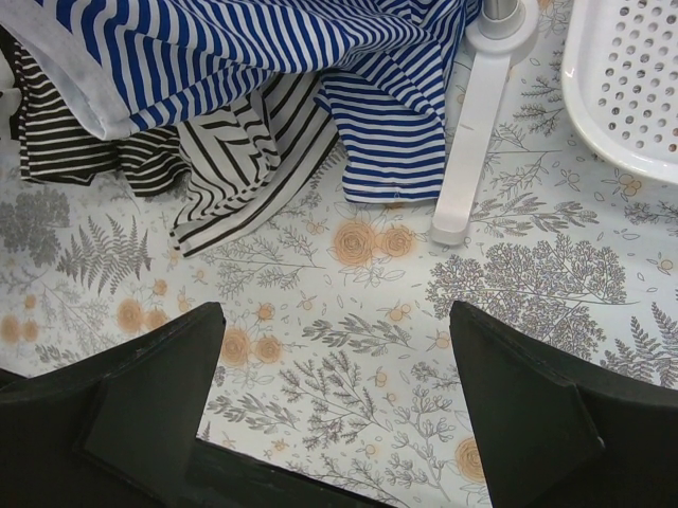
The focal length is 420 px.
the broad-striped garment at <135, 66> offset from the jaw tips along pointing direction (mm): 110
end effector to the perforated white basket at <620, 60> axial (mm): 247
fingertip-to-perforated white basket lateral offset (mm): 221 to the right
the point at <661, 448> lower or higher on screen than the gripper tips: lower
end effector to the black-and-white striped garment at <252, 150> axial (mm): 228
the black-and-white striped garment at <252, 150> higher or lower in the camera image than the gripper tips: higher
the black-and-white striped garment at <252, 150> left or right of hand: left
